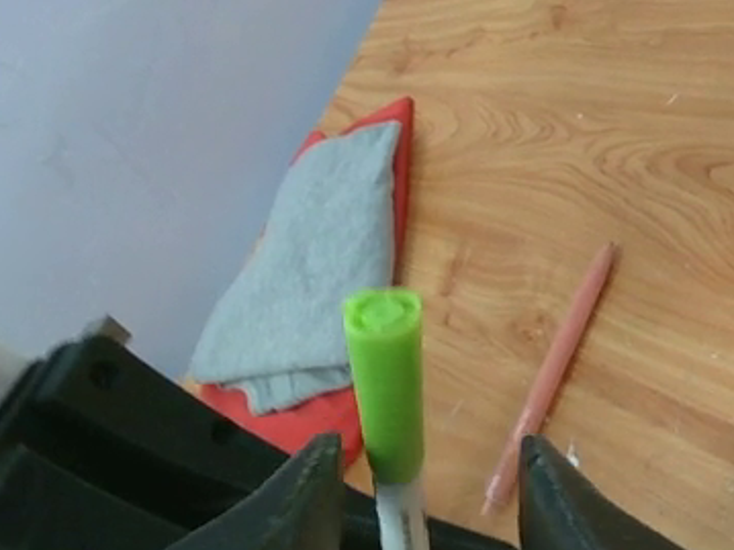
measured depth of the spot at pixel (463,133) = 55.1 cm
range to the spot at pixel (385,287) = 51.9 cm
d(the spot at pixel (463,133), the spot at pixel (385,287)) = 12.2 cm
